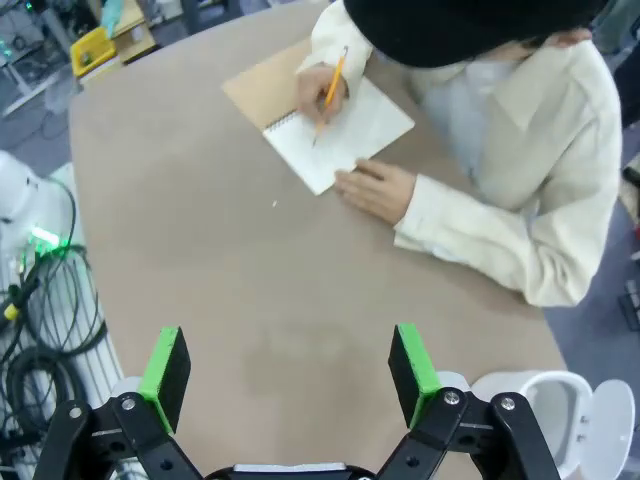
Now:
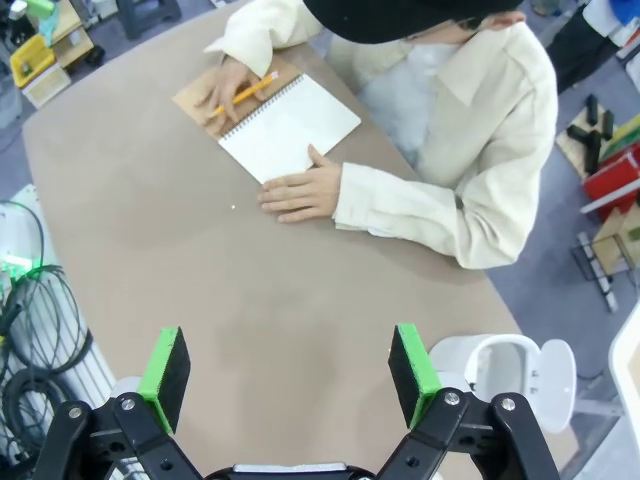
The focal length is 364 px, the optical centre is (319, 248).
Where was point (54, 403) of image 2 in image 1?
[59, 387]
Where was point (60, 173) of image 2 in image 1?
[99, 151]
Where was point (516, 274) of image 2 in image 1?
[564, 318]
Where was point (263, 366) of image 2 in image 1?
[283, 379]
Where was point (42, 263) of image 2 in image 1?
[70, 242]
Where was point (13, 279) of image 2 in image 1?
[38, 254]
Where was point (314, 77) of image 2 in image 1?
[373, 80]
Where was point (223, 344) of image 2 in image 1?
[243, 349]
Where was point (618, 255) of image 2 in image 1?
out of view
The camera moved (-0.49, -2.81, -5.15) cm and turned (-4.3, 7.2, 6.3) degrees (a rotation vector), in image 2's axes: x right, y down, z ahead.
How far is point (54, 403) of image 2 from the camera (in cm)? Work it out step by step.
Match in image 1: (59, 387)
Lens distortion: too large to triangulate
Depth by eye ≈ 55.3 cm
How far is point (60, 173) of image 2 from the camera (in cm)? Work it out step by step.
Match in image 1: (99, 151)
Lens distortion: too large to triangulate
Depth by eye ≈ 53.2 cm
